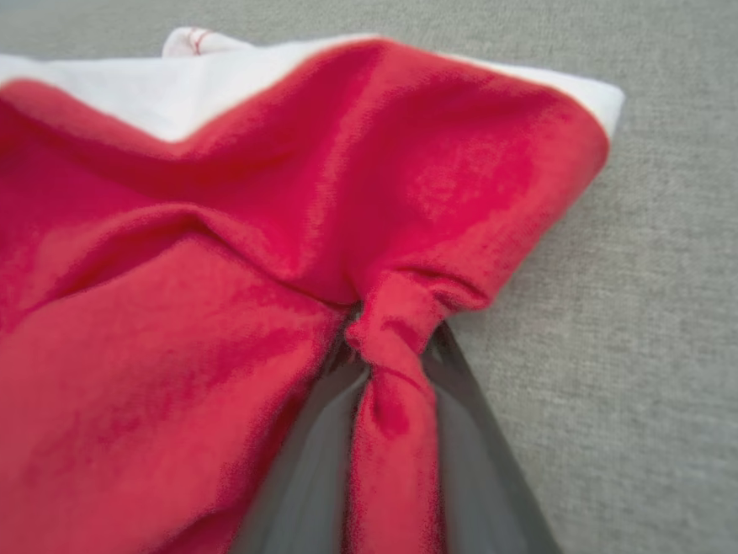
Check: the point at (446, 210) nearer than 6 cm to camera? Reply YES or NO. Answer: NO.
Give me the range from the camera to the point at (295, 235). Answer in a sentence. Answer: It's about 10 cm away.
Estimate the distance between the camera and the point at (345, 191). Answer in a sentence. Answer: It's roughly 9 cm from the lens.
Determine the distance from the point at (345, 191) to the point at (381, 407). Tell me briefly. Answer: Roughly 5 cm in a straight line.
